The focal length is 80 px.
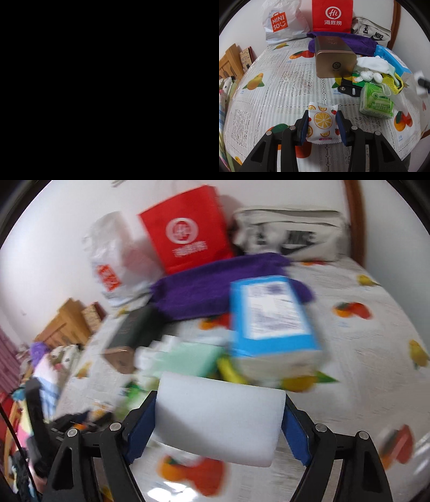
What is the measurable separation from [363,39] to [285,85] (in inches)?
19.28

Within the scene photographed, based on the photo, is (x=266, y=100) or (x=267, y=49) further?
(x=267, y=49)

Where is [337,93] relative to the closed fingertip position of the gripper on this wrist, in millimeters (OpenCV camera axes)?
(28, -32, 20)

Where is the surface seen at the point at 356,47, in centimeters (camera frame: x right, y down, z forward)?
(11.6, -15.4, 23.2)

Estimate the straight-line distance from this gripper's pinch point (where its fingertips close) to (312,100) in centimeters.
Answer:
2.8

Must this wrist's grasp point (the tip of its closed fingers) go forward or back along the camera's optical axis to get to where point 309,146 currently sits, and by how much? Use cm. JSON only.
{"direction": "back", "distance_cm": 3.6}

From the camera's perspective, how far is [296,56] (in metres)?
0.23

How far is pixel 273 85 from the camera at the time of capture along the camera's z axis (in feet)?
0.52

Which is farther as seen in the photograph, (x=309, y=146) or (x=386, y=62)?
(x=386, y=62)

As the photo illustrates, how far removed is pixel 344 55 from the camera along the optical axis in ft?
0.45

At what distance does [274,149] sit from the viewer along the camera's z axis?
0.05m

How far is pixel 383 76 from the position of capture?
14.1 centimetres

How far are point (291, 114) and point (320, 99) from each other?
5.7cm

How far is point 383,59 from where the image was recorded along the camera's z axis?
0.402ft

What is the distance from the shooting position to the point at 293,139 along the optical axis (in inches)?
2.43

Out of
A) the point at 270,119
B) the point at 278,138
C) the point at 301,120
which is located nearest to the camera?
the point at 278,138

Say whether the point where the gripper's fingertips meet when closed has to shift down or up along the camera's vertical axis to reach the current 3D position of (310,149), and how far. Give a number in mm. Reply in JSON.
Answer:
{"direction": "down", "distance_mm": 46}

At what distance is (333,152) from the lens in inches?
3.54

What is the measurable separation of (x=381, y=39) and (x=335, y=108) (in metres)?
0.59

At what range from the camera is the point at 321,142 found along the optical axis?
9.4 centimetres

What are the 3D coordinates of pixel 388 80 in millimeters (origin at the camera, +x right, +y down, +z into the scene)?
(142, -25, 133)

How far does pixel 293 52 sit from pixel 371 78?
263 mm

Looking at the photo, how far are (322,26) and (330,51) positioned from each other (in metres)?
0.36

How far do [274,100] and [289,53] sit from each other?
198mm

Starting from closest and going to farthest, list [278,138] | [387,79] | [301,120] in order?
[278,138], [301,120], [387,79]

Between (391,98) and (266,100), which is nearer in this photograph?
(391,98)

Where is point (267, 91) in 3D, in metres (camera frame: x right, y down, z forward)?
(-0.121, -0.001, 0.148)
